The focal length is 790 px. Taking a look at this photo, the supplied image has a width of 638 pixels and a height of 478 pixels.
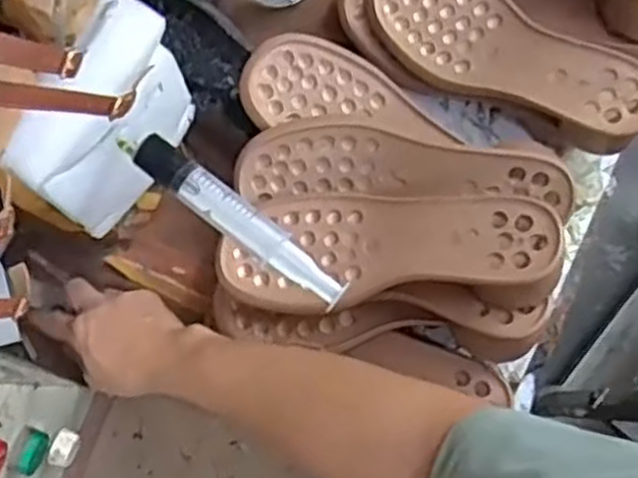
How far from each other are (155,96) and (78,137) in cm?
6.8

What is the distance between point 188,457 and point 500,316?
0.27 metres

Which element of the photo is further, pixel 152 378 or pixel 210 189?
pixel 152 378

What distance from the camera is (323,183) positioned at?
0.61 meters

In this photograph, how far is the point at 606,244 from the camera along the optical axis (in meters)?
1.40

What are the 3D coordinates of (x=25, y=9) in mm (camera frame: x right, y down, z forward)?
(-127, -99, 336)

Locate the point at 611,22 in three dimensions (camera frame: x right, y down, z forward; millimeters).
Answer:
(238, -177, 657)

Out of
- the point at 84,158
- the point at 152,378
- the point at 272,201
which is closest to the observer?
the point at 84,158

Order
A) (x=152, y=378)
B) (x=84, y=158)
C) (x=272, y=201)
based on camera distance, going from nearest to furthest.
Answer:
(x=84, y=158) → (x=152, y=378) → (x=272, y=201)

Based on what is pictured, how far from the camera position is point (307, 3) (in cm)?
70.1

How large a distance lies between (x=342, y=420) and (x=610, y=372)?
0.81 meters

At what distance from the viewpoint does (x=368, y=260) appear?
572 mm

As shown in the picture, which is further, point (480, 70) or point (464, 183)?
point (480, 70)

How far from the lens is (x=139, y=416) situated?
0.64m

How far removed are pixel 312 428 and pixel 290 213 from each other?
7.39 inches

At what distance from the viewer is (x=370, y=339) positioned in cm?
62.5

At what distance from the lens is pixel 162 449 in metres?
0.63

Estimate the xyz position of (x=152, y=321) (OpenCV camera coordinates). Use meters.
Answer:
(-0.124, 0.062, 0.581)

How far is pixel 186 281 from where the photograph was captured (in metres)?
0.66

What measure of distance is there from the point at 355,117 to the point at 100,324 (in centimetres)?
25.6

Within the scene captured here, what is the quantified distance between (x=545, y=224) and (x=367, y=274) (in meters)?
0.13

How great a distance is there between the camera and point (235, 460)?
62.9 centimetres

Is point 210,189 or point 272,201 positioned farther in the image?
point 272,201
